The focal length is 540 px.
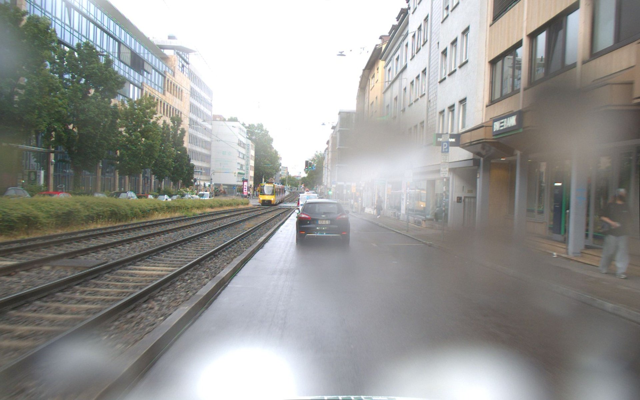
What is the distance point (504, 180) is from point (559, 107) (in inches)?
334

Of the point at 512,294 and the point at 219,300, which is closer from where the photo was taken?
the point at 219,300

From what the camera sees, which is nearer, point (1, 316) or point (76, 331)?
point (76, 331)

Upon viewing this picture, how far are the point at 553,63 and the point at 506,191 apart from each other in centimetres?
622

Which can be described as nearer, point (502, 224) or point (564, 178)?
point (564, 178)

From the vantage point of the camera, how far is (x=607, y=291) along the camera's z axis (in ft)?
28.1

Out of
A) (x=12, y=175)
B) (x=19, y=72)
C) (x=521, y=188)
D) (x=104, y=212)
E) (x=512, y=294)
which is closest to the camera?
(x=512, y=294)

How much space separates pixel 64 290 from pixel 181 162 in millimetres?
60461

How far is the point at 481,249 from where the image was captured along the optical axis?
15.7m

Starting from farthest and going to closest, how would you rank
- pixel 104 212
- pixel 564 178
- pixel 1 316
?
pixel 104 212 > pixel 564 178 > pixel 1 316

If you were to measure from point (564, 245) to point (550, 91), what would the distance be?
4.11m

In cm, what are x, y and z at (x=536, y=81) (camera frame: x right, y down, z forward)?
(637, -332, 1624)

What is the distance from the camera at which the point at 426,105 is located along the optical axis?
2936 cm

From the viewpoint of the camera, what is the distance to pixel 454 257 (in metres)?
15.0

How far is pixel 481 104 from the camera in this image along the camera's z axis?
20.7 metres

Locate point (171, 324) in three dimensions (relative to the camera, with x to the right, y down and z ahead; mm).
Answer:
(-1680, 1327, 5868)

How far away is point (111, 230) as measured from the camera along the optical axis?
20860 mm

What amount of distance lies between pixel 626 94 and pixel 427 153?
18.9 m

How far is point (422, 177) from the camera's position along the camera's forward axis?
30484 mm

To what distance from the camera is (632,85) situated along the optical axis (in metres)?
9.98

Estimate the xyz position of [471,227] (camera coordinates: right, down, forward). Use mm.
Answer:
(6548, 1292, 24131)

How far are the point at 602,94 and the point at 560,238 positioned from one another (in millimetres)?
6307

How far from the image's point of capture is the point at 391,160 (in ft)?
142
